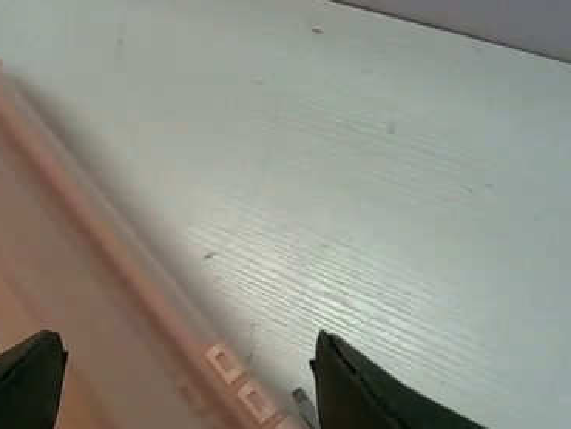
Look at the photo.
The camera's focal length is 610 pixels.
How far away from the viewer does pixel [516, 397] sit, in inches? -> 12.5in.
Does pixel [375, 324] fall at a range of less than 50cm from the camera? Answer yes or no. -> Yes.
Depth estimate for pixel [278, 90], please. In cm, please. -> 38.6cm.
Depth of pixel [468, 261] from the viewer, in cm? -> 34.1cm.
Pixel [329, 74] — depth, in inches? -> 15.1in.
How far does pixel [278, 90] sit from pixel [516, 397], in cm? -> 22.2cm.
